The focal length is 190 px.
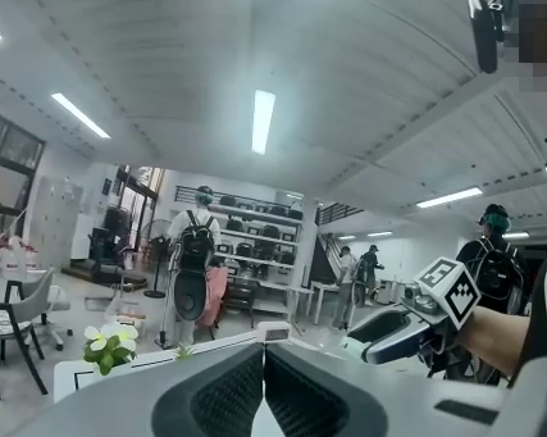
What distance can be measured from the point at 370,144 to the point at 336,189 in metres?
1.39

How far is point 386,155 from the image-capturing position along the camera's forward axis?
252.1cm

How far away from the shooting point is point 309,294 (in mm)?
3748

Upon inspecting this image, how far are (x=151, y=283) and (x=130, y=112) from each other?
3088 mm

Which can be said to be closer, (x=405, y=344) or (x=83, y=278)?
(x=405, y=344)

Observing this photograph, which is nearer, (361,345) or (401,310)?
(361,345)

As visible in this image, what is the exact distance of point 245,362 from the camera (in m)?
0.08

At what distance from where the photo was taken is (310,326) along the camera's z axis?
10.067 feet

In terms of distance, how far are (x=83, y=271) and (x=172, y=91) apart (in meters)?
3.54

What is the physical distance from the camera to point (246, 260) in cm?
348.6

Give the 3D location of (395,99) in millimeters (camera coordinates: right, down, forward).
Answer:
(1281, -1299, 1780)

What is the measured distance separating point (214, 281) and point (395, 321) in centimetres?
226.2

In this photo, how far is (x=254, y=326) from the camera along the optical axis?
8.468ft

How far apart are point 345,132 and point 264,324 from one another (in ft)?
8.57

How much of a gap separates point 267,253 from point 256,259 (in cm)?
23.6

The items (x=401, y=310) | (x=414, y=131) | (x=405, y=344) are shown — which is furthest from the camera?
(x=414, y=131)

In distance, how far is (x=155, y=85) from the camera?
193.7 cm

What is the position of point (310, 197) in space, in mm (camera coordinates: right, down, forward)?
(815, -459, 4279)

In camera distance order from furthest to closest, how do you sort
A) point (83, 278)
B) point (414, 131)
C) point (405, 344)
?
point (83, 278) → point (414, 131) → point (405, 344)

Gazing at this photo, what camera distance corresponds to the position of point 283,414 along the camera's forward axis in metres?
0.07

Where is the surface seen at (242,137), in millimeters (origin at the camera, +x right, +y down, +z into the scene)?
(-458, -1254, 2923)

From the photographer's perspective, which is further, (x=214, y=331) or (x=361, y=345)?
(x=214, y=331)

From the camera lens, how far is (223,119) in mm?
2571
